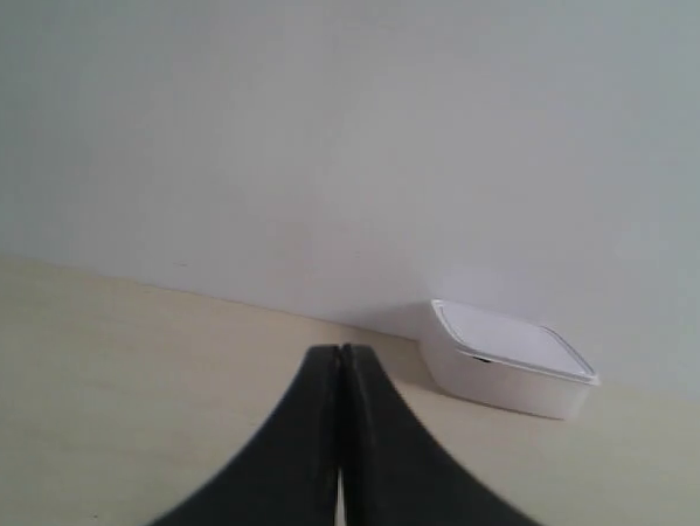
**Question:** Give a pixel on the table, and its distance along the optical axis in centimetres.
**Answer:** x=109, y=378, 50cm

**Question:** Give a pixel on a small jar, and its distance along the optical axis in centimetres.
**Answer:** I don't see the small jar anywhere in the frame.

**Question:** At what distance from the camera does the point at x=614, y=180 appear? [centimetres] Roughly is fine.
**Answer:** The estimated depth of the point at x=614, y=180 from the camera is 70cm.

